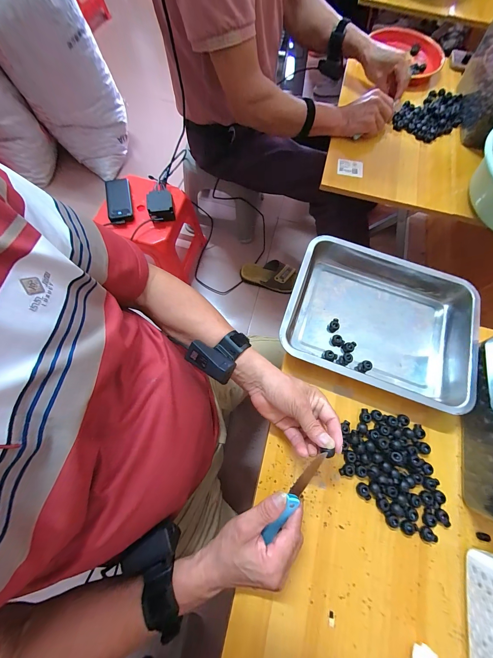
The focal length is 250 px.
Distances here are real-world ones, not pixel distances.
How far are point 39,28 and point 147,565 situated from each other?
139.8 centimetres

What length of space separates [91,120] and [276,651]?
1.584 metres

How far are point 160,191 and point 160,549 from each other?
0.844m

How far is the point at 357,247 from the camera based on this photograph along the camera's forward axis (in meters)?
0.459

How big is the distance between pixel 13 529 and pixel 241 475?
0.697 m

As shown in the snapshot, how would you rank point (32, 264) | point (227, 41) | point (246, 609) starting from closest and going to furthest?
1. point (32, 264)
2. point (246, 609)
3. point (227, 41)

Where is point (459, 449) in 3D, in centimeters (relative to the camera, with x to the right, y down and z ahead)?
(34.1, 19.2, 39.8)

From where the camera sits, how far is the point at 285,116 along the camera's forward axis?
0.538 metres

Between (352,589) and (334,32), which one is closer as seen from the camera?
(352,589)

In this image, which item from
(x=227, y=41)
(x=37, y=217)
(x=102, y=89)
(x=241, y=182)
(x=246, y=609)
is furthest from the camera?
(x=102, y=89)

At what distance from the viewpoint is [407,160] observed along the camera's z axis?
1.982 ft

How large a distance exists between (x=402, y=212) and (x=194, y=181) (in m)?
0.719

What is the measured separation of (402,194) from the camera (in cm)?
56.5

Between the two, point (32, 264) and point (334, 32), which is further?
point (334, 32)

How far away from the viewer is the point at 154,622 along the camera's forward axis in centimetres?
27.7

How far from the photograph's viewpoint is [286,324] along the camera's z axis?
1.332ft

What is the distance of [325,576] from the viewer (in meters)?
0.337

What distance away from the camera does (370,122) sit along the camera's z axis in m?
0.587

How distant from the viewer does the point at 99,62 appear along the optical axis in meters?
0.931

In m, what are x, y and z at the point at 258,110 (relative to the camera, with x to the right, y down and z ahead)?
(0.025, -0.467, 0.532)

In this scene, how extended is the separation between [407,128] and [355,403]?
28.04 inches

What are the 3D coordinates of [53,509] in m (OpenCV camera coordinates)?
(-0.166, 0.155, 0.214)

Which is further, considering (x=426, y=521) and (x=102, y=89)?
(x=102, y=89)
